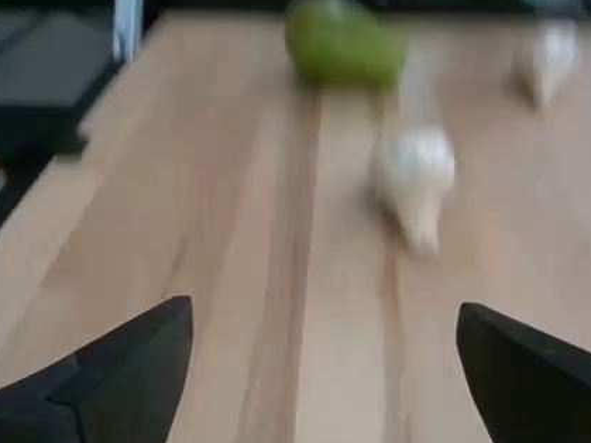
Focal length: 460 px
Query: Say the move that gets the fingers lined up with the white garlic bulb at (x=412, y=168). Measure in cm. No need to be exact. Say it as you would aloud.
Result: Right: six centimetres / up: zero centimetres
